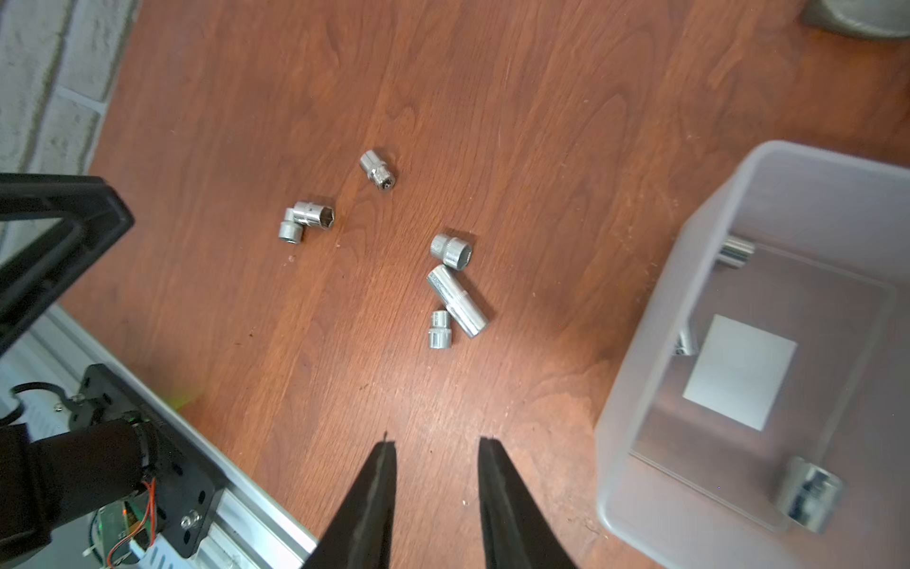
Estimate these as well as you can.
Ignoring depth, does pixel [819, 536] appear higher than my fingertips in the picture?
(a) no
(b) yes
a
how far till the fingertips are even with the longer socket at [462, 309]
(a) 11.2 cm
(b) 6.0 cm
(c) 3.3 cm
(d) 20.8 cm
a
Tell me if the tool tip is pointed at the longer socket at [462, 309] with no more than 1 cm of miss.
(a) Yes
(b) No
b
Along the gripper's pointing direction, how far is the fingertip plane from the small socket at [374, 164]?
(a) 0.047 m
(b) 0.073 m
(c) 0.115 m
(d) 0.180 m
d
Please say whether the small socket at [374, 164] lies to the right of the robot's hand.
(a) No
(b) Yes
a
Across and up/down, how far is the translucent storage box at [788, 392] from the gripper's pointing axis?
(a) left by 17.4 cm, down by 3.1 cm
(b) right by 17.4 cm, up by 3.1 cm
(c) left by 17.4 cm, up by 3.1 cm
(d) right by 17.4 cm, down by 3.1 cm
d
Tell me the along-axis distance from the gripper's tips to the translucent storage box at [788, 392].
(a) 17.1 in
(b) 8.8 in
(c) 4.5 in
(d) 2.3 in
d
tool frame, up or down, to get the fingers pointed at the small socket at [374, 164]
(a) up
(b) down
a
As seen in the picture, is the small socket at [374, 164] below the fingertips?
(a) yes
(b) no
b
